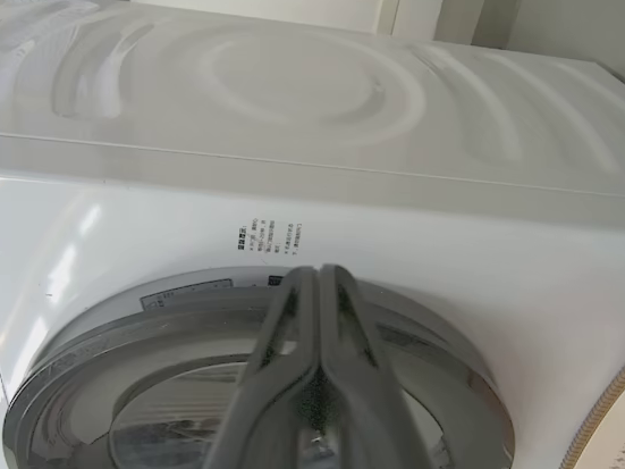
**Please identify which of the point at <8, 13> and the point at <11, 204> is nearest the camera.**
The point at <11, 204>.

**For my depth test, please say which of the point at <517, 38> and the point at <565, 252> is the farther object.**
The point at <517, 38>.

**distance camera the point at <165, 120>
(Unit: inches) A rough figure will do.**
18 inches.

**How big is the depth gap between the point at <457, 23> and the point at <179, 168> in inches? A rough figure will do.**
28 inches.

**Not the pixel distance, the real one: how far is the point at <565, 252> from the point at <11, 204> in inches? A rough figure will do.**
16 inches.

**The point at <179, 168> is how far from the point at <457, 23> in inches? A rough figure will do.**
36 inches.

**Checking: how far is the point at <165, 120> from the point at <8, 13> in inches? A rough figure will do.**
12 inches.

